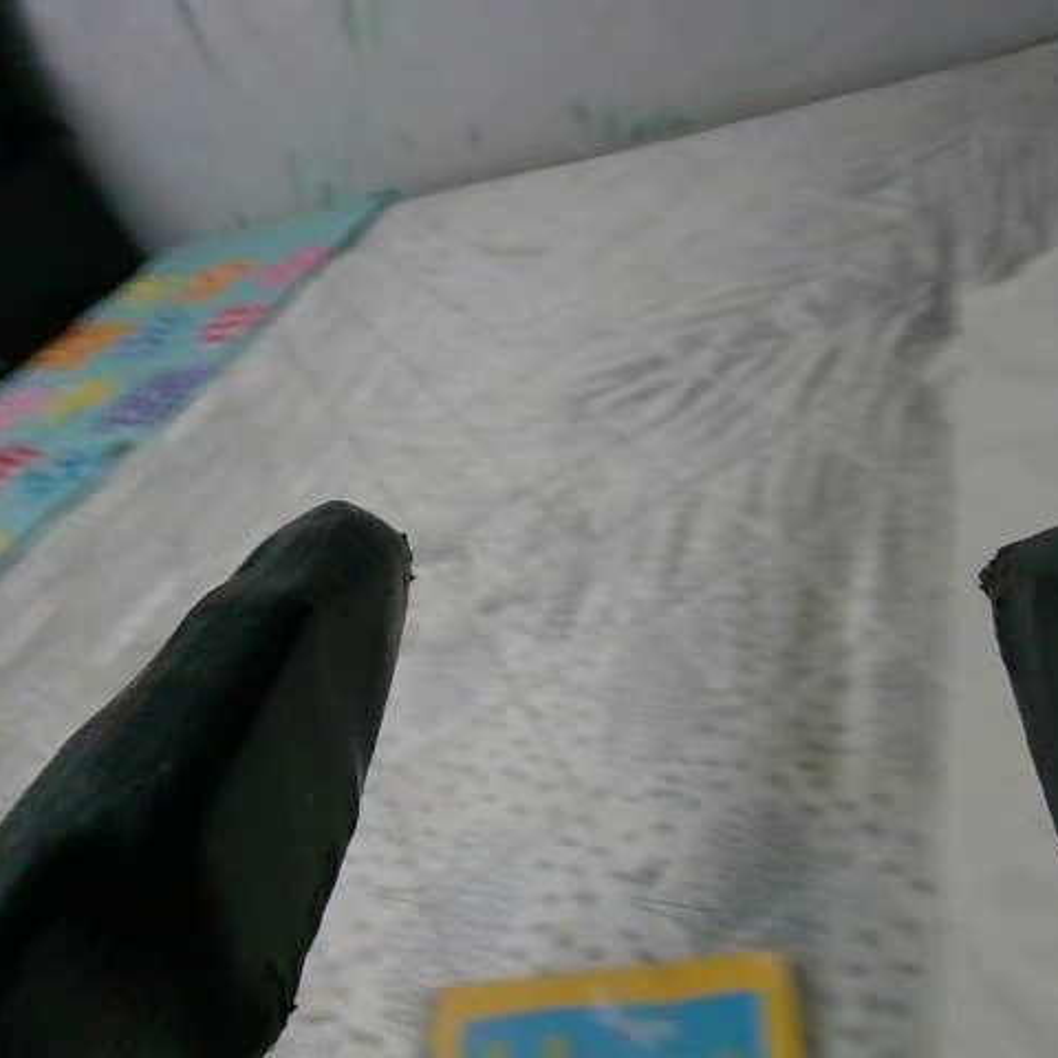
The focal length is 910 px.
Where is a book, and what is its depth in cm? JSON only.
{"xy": [620, 1019], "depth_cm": 39.3}
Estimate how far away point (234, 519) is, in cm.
85.9
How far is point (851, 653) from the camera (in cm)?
51.8
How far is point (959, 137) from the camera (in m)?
0.985
